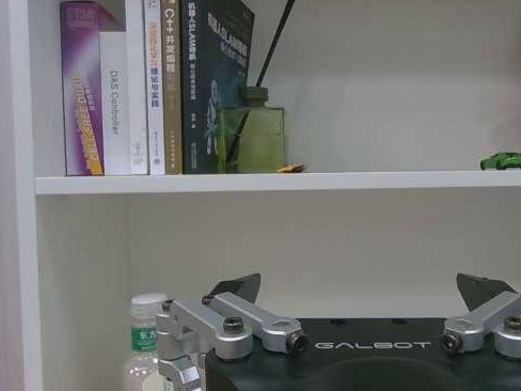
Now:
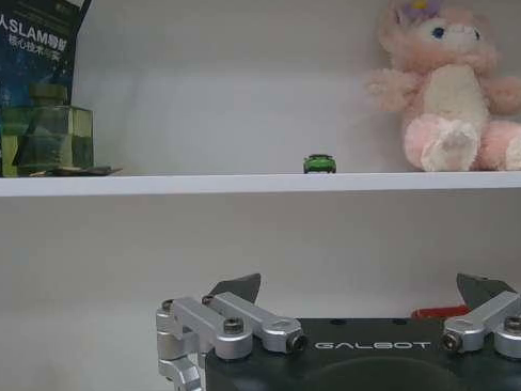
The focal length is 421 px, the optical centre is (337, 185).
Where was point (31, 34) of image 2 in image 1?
[230, 41]
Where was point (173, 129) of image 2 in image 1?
[337, 129]
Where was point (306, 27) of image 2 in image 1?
[459, 32]
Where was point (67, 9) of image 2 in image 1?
[248, 16]
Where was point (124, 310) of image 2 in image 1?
[290, 300]
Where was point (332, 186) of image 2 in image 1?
out of view
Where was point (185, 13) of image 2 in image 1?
[348, 19]
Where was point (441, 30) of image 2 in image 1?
out of view
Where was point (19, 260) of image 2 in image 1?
[195, 252]
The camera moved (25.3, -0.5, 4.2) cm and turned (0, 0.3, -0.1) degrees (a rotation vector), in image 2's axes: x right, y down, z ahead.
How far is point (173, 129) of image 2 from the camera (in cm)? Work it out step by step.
Same point in image 1: (337, 129)
Lens distortion: small
Without the rotation = (337, 129) rotated by (0, -0.3, 0.1) degrees = (335, 129)
Parallax in x = 335 − 173 = 162 px
Pixels from centre = 335 − 337 = -2 px
Depth = (focal length × move right − pixels from centre × move ahead) / parallax = (421 × 25.3 − (-2) × 4.2) / 162 = (10651.3 − (-8.4)) / 162 = 10659.7 / 162 = 65.8 cm
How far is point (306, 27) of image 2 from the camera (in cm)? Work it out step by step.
Same point in image 1: (459, 32)
Lens distortion: small
Without the rotation = (459, 32) rotated by (0, -0.3, 0.1) degrees = (457, 32)
Parallax in x = 457 − 306 = 151 px
Pixels from centre = 457 − 337 = 120 px
Depth = (focal length × move right − pixels from centre × move ahead) / parallax = (421 × 25.3 − 120 × 4.2) / 151 = (10651.3 − 504) / 151 = 10147.3 / 151 = 67.2 cm
